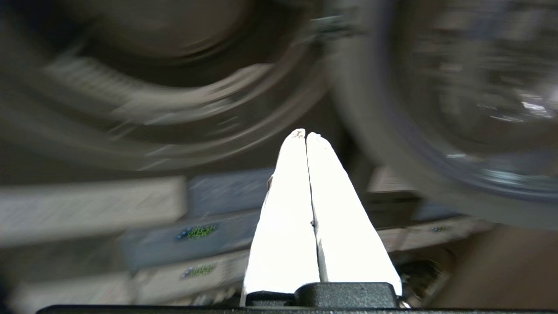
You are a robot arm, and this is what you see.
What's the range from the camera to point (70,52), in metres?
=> 0.360 m
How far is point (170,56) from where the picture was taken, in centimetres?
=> 40.3 cm
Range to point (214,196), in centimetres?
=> 54.1 cm
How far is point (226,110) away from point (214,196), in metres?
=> 0.166 m
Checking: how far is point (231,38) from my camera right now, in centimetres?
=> 42.0 cm
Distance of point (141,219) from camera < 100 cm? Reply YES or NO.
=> YES
